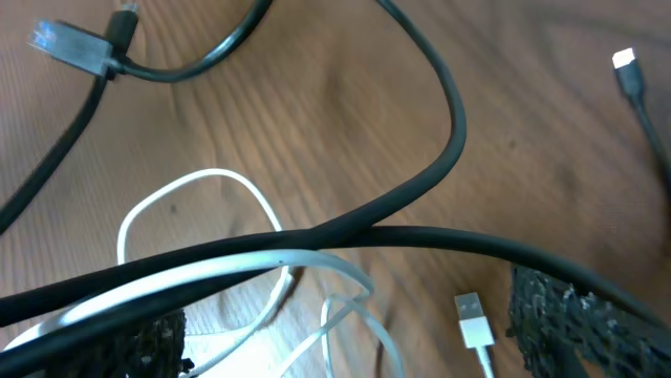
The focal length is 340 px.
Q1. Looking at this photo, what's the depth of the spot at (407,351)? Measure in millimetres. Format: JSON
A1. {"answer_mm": 183}

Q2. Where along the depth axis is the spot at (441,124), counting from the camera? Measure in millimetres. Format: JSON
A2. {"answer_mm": 222}

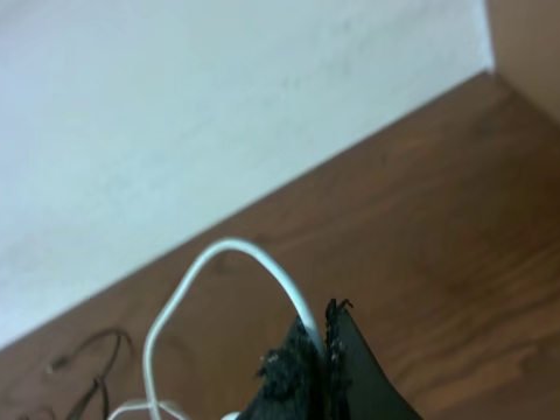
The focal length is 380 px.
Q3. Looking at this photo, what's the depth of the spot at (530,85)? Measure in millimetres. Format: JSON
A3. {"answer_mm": 421}

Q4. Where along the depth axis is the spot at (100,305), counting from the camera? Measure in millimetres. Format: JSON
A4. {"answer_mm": 647}

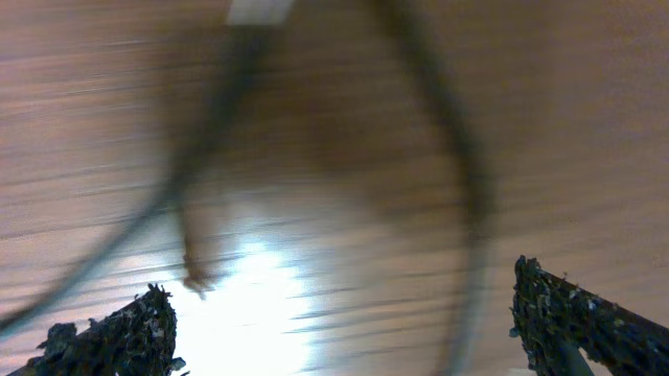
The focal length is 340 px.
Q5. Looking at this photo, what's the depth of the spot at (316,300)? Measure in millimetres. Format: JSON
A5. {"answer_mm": 118}

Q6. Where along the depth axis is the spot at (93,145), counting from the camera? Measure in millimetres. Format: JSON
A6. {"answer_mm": 99}

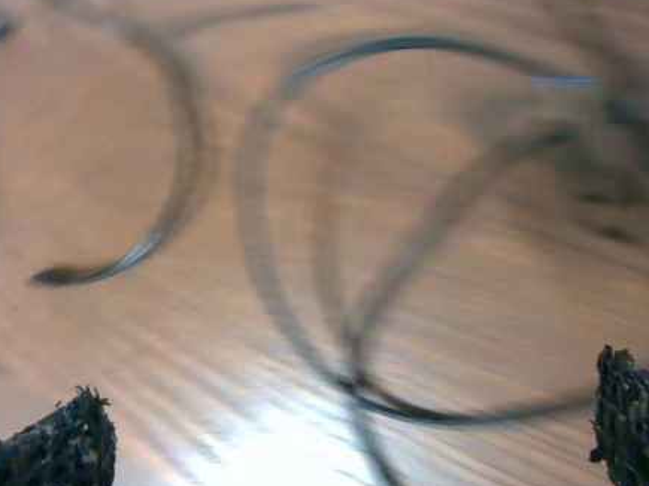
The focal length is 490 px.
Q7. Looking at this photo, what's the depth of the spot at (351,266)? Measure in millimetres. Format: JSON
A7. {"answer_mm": 256}

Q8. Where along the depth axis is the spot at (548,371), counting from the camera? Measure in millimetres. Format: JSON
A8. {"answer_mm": 220}

